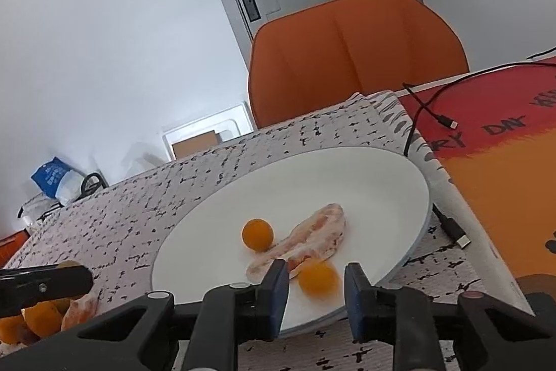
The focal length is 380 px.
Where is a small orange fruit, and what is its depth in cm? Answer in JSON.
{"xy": [257, 234], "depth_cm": 28.3}
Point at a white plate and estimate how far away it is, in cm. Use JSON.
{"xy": [383, 191], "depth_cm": 27.9}
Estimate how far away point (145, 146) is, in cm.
184.0
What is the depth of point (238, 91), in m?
1.747
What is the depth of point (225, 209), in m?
0.327
